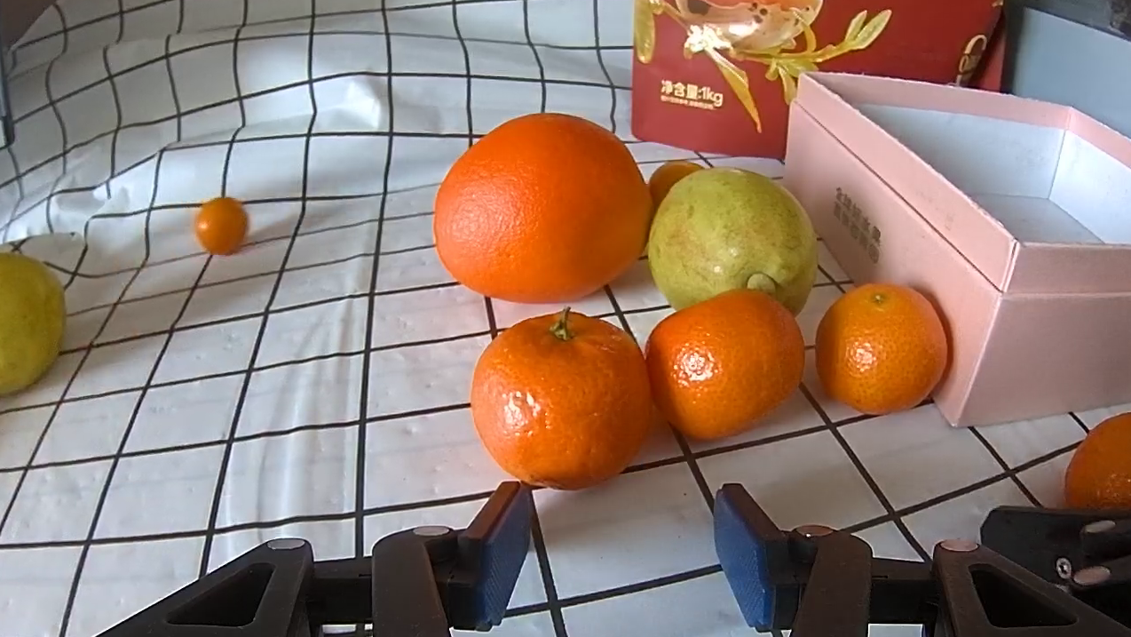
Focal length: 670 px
With the gripper opened to 6.4 cm, will the tiny orange fruit near column 722, row 361 fit between the fingers? Reply YES or NO.
Answer:
YES
How far does the camera sit from the mandarin near column 544, row 208, in centimeters? Reply in plain English.
Answer:
The mandarin near column 544, row 208 lies at roughly 21.9 cm from the camera.
